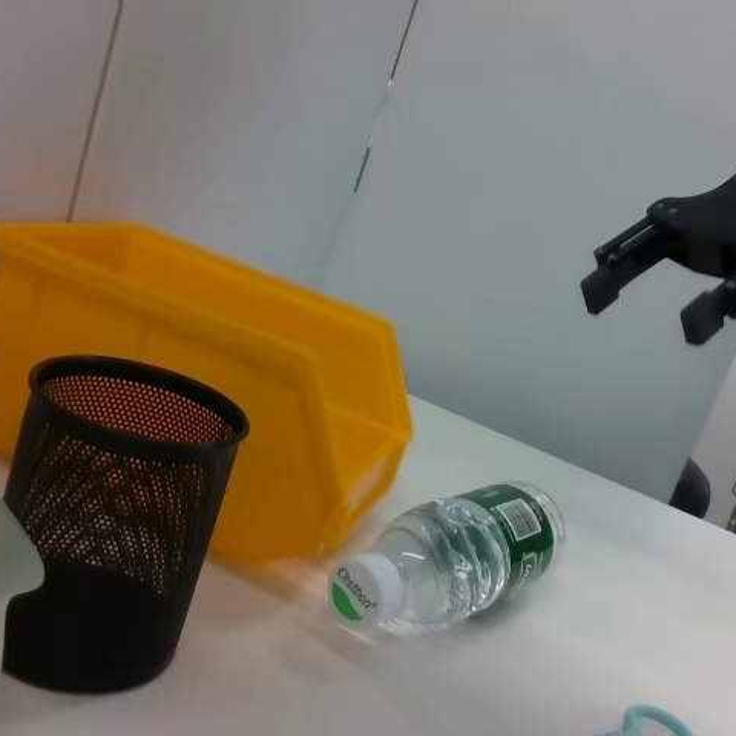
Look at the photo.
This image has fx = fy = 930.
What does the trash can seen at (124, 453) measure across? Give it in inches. Close to 2.9 in.
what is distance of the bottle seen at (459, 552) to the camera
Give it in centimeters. Looks like 45.9 cm.
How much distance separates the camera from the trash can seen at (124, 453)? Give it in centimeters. It's 31.7 cm away.
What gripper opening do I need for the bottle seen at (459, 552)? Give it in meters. Something like 0.058 m.
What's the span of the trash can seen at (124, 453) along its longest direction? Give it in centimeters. Roughly 12.9 cm at its longest.
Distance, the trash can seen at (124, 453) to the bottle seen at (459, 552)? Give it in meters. About 0.201 m, straight-line.
